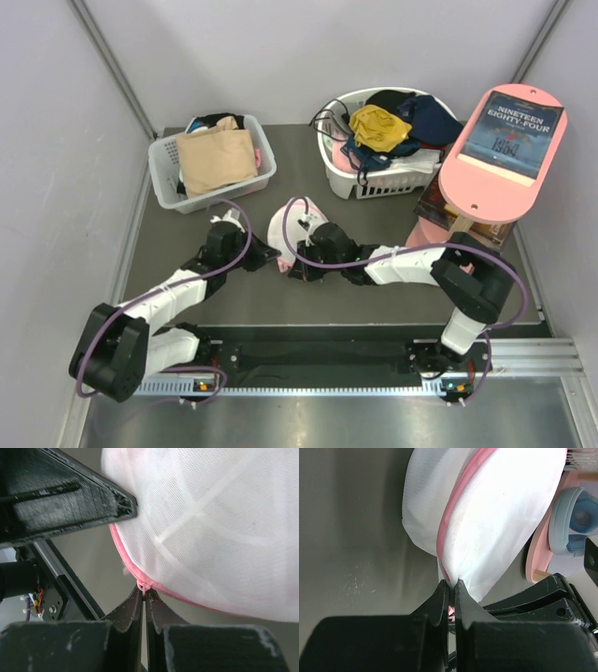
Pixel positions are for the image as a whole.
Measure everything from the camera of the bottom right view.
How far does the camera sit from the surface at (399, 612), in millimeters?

Roughly 205 mm

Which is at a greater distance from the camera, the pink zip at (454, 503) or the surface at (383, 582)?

The surface at (383, 582)

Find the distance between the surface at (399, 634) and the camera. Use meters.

Roughly 0.032 m

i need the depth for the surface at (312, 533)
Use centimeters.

Roughly 12.7 cm

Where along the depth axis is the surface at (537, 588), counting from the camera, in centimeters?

Roughly 18.0 cm

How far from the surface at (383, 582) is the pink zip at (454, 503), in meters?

Roughly 0.113 m

